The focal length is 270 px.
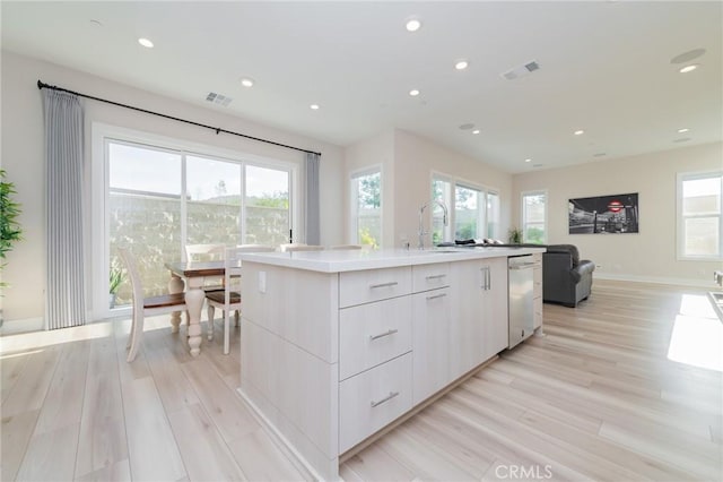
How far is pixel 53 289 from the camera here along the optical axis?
2.98m

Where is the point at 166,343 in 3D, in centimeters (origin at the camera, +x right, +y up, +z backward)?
(-187, -98, -262)

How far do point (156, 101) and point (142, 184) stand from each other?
3.79ft

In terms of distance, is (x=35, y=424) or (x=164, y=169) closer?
(x=35, y=424)

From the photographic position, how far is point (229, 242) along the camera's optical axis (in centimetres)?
440

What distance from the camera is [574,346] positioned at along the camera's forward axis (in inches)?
98.7

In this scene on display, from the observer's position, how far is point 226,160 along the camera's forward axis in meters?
4.39

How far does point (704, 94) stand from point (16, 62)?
27.5 ft

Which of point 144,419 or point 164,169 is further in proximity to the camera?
point 164,169

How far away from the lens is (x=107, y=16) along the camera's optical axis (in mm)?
2398

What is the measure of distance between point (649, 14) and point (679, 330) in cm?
309

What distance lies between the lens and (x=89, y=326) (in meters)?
3.11

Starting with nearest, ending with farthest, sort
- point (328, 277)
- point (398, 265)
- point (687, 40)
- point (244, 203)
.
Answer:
point (328, 277)
point (398, 265)
point (687, 40)
point (244, 203)

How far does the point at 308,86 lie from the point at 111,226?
10.2 ft

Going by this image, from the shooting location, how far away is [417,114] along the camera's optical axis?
14.2 ft

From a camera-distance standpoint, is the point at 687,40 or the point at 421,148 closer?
the point at 687,40

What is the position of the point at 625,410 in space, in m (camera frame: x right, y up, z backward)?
(1.51, -0.97, -1.56)

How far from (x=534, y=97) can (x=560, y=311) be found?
2.96 metres

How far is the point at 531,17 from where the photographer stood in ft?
7.80

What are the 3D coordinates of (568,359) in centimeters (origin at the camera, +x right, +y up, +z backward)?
(171, -97, -225)

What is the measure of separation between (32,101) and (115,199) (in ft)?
3.99

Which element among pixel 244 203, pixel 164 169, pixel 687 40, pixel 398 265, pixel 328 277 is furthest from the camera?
pixel 244 203

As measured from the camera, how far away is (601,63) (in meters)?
3.03
